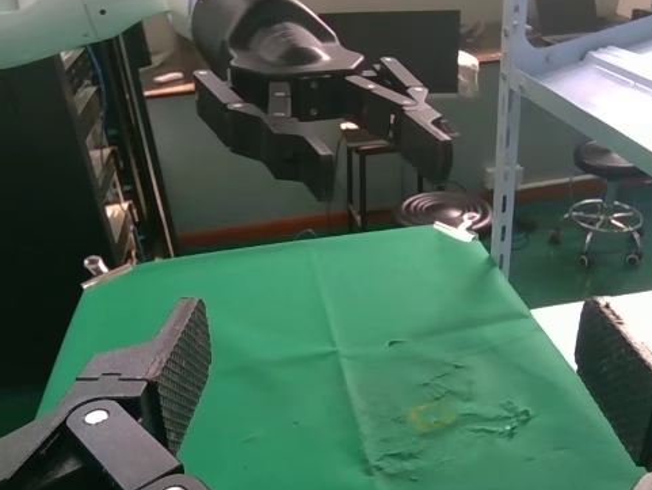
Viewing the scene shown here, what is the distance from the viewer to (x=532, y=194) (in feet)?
9.645

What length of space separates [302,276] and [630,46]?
519 millimetres

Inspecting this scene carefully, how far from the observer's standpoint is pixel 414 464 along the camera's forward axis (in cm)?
55.6

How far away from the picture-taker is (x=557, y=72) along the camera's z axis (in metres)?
0.693

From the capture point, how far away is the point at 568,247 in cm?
260.7

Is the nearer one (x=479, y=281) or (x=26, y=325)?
(x=479, y=281)

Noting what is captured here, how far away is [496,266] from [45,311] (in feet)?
5.132

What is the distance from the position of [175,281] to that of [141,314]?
0.275ft

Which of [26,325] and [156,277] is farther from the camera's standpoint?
[26,325]

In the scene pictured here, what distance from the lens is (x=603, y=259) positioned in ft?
8.198

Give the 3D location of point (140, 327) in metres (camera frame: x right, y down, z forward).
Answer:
(-0.243, 0.110, 0.788)

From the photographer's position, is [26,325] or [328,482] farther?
[26,325]

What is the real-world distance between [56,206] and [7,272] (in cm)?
27.4

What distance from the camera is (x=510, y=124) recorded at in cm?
77.8

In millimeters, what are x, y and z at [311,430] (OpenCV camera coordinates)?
(-15, 193, 605)

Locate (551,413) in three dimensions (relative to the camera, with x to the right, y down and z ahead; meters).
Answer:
(0.236, 0.176, 0.597)

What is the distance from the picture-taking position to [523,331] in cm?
71.9

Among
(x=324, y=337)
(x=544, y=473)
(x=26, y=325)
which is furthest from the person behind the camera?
(x=26, y=325)

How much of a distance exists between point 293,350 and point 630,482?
0.392m

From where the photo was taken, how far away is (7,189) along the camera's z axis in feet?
5.645

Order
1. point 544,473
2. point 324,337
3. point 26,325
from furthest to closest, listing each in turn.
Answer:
1. point 26,325
2. point 324,337
3. point 544,473

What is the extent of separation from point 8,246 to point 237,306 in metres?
1.277

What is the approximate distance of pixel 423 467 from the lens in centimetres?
55.1
